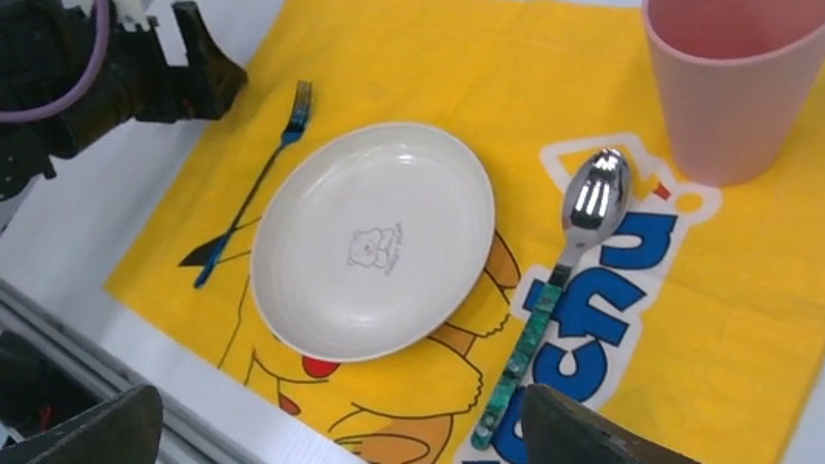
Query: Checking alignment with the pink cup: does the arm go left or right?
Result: Right.
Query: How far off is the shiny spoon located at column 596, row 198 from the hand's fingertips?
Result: Approx. 29.9cm.
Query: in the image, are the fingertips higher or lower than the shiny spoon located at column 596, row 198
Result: Lower.
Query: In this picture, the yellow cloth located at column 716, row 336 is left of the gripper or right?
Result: Right.
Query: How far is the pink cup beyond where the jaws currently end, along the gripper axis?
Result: Approx. 25.5cm.
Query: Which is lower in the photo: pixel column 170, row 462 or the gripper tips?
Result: Pixel column 170, row 462.
